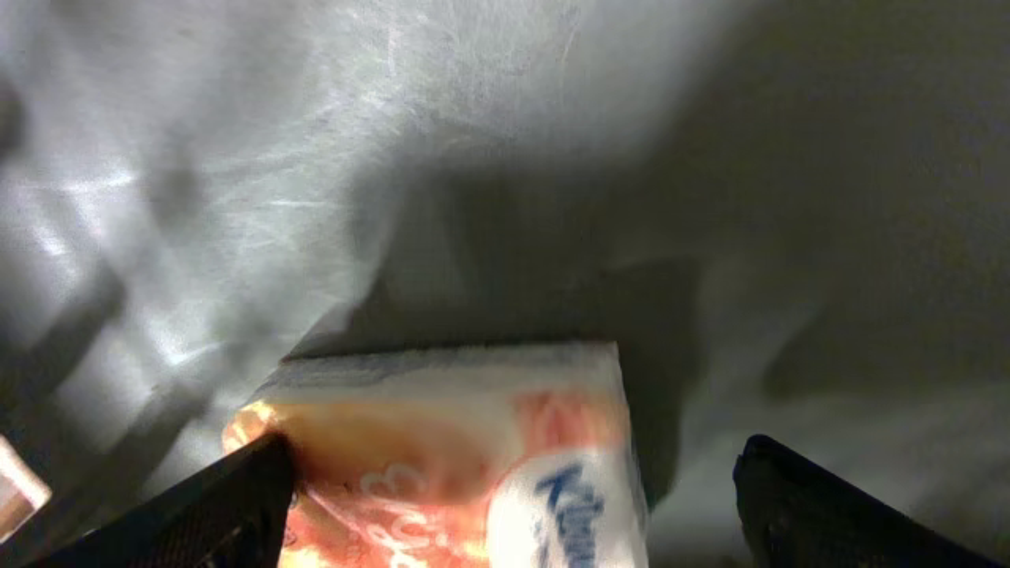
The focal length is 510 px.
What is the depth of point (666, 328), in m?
0.10
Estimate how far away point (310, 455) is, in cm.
9.1
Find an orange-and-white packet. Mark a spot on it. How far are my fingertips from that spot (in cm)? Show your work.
Where the fingertips would meet: at (504, 466), depth ~ 9.5 cm
Orange-and-white packet: at (461, 444), depth ~ 8.5 cm
Forward = object depth - fingertip depth = 8.5 - 9.5 = -1.0 cm
Right of the fingertips ~ -0.7 cm
Down from the fingertips ~ -0.7 cm
Distance = sqrt(forward**2 + right**2 + down**2) = sqrt((-1.0)**2 + (-0.7)**2 + (-0.7)**2) = 1.4 cm
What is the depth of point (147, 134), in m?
0.09
